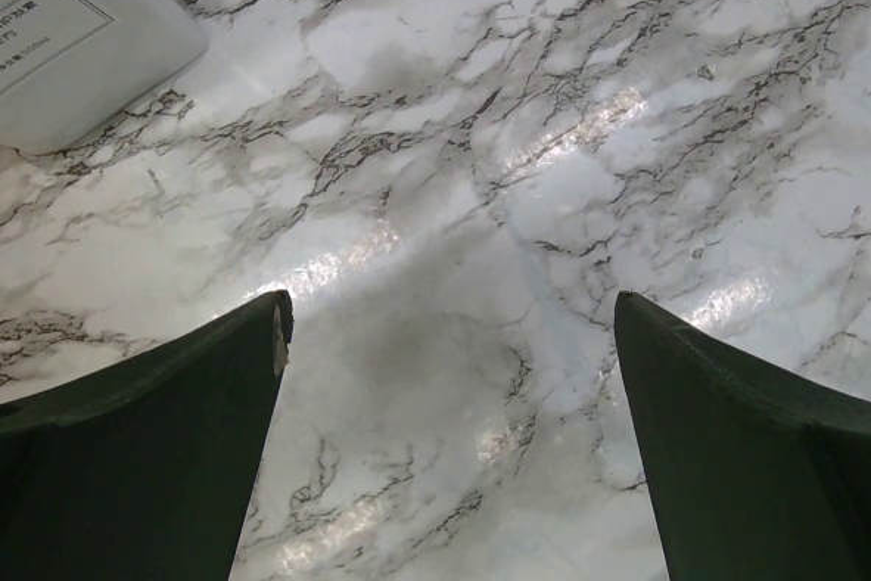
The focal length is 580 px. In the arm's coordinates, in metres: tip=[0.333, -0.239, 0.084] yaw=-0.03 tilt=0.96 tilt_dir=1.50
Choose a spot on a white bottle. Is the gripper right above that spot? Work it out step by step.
White bottle: at (93, 34)
Going straight down, the gripper lands at: (449, 300)
Offset right in the picture ≈ -0.103 m
Offset up in the picture ≈ 0.079 m
Picture right, in the arm's axes = (cos(yaw), sin(yaw)) = (cos(-0.03), sin(-0.03)) = (1.000, -0.030)
Picture up, in the arm's axes = (-sin(yaw), cos(yaw)) = (0.030, 1.000)
Move = offset right × picture right + offset up × picture up = -0.103 × (1.000, -0.030) + 0.079 × (0.030, 1.000) = (-0.101, 0.082) m
New position = tip + move = (0.333, -0.239) + (-0.101, 0.082) = (0.232, -0.157) m
Distance to move = √((-0.101)² + 0.082²) = 0.130 m
Lined up (within 0.02 m)? 0.130 ≥ 0.02, so no
